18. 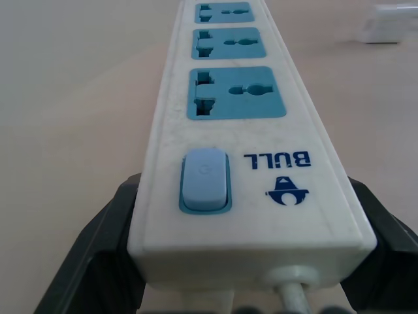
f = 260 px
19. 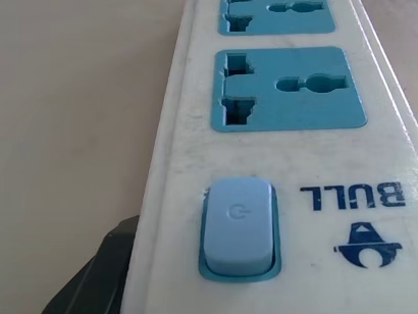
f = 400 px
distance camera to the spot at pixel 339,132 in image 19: 80 millimeters
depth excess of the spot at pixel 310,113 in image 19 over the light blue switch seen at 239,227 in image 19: 23 millimeters
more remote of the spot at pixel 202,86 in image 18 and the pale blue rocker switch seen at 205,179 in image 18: The spot at pixel 202,86 in image 18
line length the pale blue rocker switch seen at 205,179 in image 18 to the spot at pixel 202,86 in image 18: 46 millimeters
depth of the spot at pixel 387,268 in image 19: 58 millimeters
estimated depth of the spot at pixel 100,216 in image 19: 116 millimeters
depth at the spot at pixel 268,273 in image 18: 65 millimeters
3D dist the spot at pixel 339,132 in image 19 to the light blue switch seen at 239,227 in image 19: 32 millimeters
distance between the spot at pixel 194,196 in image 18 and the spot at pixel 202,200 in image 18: 2 millimeters
